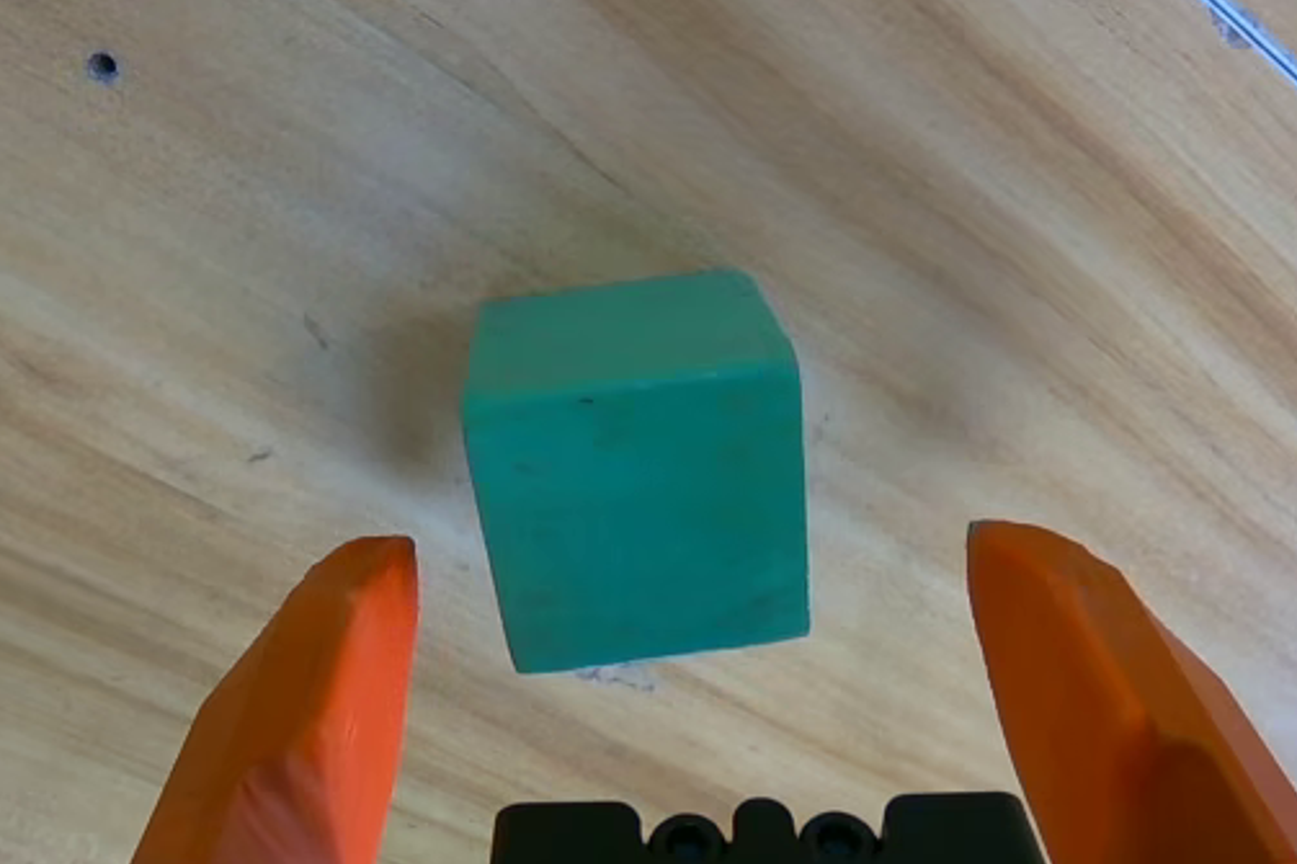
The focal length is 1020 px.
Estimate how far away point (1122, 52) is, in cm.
14.1
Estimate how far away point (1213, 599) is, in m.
0.186
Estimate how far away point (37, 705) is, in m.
0.181
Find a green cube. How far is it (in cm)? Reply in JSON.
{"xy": [630, 411], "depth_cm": 11.9}
